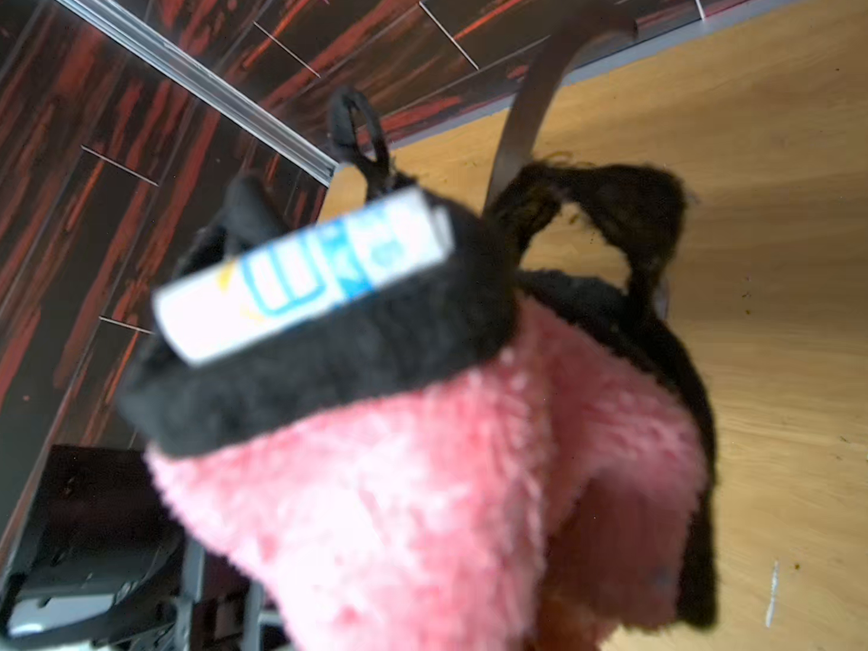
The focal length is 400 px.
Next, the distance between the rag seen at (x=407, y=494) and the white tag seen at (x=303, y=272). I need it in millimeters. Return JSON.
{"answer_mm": 27}
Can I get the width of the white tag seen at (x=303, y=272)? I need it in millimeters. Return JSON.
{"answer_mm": 10}
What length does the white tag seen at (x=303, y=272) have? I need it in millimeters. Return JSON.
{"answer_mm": 39}
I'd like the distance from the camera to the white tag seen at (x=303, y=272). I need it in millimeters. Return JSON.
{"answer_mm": 49}
